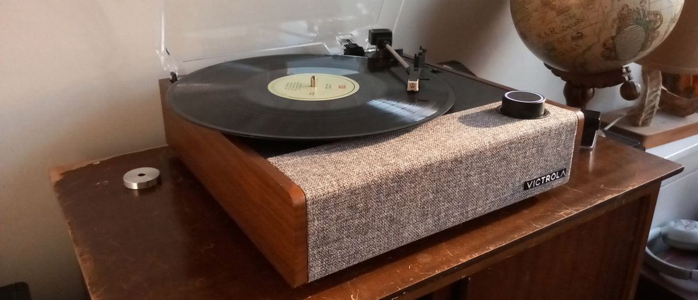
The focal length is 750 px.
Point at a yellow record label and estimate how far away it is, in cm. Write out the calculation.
Position in the image: (310, 91)
Edges: (266, 87), (358, 87)
Size in the image = 358 - 266 = 92 px
Real size ≈ 10.0 cm
Distance from the camera = focal length · real size / size in the image = 750 · 10.0 / 92 = 81.5 cm
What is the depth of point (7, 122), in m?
0.861
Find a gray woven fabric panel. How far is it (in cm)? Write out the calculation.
Position in the image: (421, 180)
Edges: (308, 215), (574, 133)
Size in the image = √((574 - 308)² + (215 - 133)²) = 278 px
Real size ≈ 25.6 cm
Distance from the camera = focal length · real size / size in the image = 750 · 25.6 / 278 = 69.1 cm
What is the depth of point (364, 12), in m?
1.016
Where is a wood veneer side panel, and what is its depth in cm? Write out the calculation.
Position in the image: (246, 191)
Edges: (160, 80), (306, 280)
Size in the image = √((306 - 160)² + (280 - 80)²) = 248 px
Real size ≈ 22.3 cm
Distance from the camera = focal length · real size / size in the image = 750 · 22.3 / 248 = 67.4 cm
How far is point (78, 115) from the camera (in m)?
0.905
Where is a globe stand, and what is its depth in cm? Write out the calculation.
Position in the image: (594, 81)
Edges: (565, 85), (639, 84)
Size in the image = √((639 - 565)² + (85 - 84)²) = 74 px
Real size ≈ 10.7 cm
Distance from the camera = focal length · real size / size in the image = 750 · 10.7 / 74 = 108.4 cm
